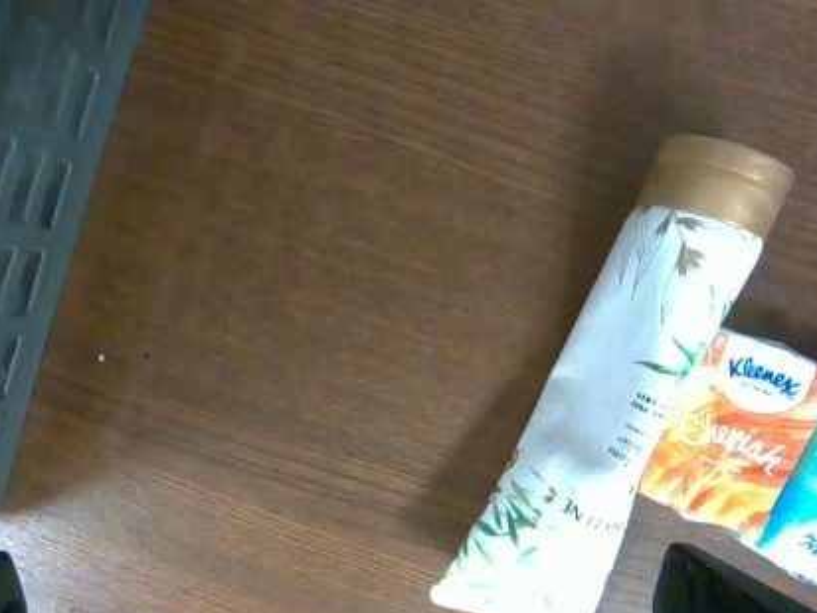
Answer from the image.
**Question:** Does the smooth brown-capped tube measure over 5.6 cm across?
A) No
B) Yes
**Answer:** A)

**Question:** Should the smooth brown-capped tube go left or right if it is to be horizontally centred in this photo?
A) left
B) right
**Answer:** A)

